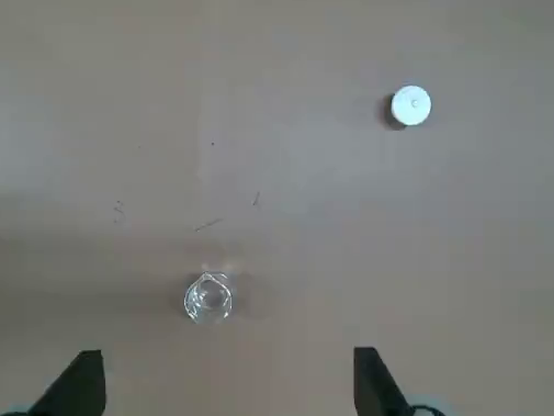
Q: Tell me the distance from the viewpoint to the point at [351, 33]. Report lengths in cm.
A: Its depth is about 59.5 centimetres.
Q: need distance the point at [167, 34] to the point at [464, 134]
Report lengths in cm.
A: It's about 44.0 centimetres.
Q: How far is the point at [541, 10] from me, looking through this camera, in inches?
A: 23.8 inches from the camera.
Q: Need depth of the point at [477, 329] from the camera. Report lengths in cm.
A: Looks like 61.9 centimetres.
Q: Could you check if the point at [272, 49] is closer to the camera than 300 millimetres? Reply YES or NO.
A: NO
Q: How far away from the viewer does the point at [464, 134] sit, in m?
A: Somewhere near 0.607 metres.
